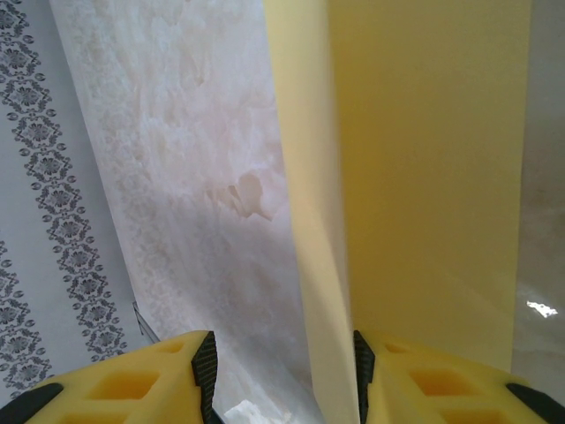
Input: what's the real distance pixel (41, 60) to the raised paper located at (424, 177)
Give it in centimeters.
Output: 71.8 cm.
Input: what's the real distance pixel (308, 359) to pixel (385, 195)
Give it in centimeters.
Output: 12.1 cm.
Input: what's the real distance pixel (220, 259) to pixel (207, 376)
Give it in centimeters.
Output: 18.0 cm.
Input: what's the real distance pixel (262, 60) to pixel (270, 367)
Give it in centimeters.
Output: 20.0 cm.
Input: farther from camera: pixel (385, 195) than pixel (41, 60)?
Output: No.
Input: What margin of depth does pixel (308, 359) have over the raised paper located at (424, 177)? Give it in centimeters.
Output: 9.2 cm.
